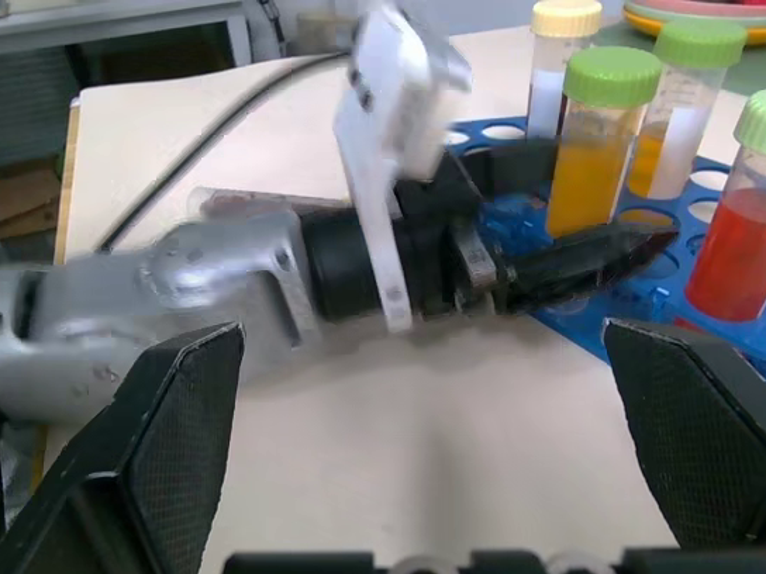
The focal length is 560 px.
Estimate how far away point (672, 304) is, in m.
0.21
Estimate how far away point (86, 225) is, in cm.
35.5
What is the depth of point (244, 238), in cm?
19.3
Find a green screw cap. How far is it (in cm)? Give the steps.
Pixel: (604, 76)
Opposite edges: (566, 77), (659, 77)
Size in pixels = 659 - 566 = 93 px
True size ≈ 3.5 cm
Distance from the camera = focal length · true size / size in pixels = 560 · 3.5 / 93 = 21.1 cm
